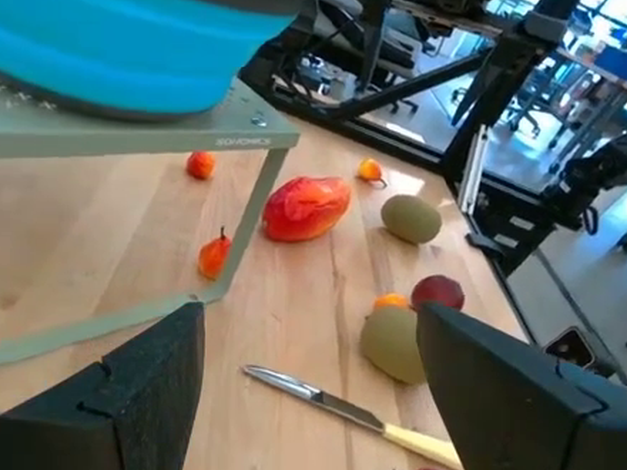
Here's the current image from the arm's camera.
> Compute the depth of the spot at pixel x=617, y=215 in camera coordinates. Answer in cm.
384.9 cm
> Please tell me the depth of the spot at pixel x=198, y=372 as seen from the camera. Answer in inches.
3.7 in
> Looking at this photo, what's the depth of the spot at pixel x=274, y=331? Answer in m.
0.361 m
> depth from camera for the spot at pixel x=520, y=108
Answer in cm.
536.3 cm
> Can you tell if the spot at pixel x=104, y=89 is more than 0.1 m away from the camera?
yes
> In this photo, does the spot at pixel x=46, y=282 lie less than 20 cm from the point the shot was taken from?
no
